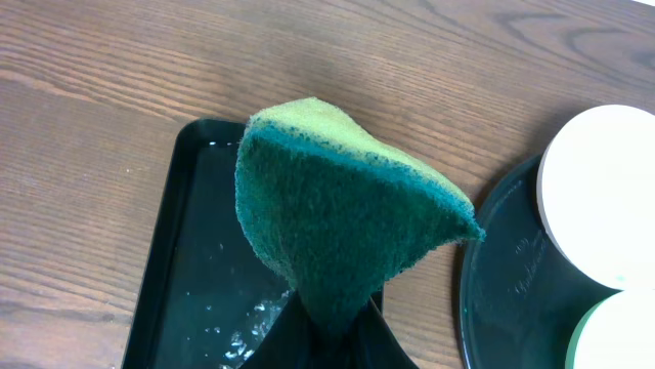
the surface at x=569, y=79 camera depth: 41 cm
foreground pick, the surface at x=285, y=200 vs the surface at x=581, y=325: The surface at x=285, y=200
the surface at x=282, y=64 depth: 37 cm
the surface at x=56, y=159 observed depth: 31 cm
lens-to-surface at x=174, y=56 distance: 36 cm
